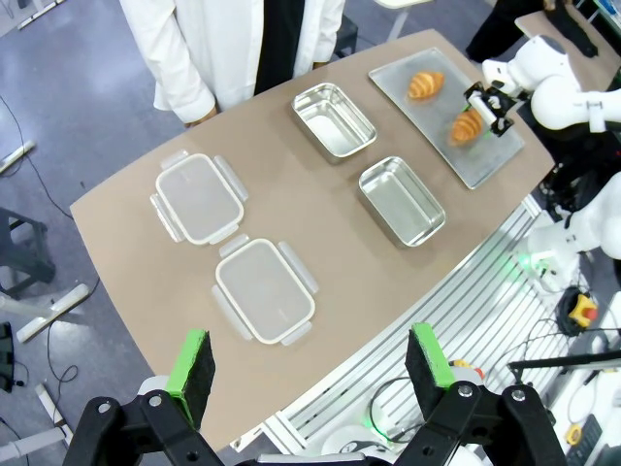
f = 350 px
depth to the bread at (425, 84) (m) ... 0.839
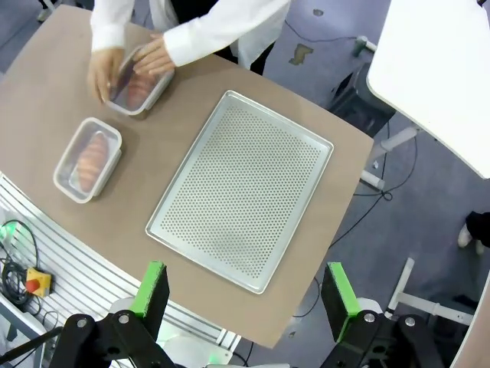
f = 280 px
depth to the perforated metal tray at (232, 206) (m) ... 0.639
